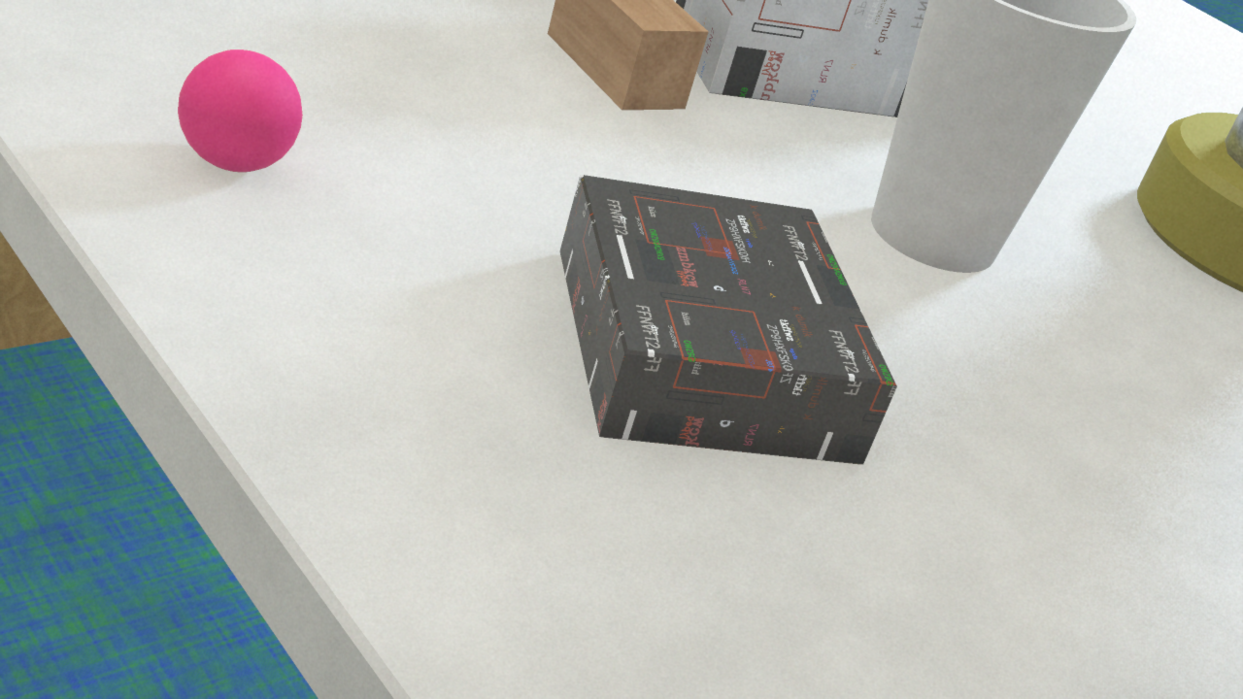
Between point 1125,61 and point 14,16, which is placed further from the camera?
point 1125,61

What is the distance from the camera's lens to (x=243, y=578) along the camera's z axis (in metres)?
0.364

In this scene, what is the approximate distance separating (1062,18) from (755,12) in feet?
0.390

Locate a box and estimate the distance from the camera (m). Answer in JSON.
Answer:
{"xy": [719, 324], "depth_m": 0.408}

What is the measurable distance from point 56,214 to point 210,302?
5.6 centimetres

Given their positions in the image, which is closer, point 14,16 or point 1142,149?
point 14,16

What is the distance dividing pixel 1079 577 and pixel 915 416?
2.73 inches

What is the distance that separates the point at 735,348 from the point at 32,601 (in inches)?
35.14

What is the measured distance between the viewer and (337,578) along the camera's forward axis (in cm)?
33.6

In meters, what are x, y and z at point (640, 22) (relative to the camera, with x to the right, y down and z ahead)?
(0.007, -0.120, 0.559)

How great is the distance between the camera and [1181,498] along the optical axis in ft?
1.471

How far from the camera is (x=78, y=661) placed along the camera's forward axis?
1.102 meters

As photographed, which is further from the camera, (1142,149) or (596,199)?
(1142,149)

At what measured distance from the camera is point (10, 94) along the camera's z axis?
1.543ft

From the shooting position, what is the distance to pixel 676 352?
1.283ft

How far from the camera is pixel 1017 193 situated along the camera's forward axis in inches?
20.22

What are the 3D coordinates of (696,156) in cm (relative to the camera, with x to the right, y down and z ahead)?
(2.7, -7.0, 55.5)

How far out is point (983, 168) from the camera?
0.504 meters
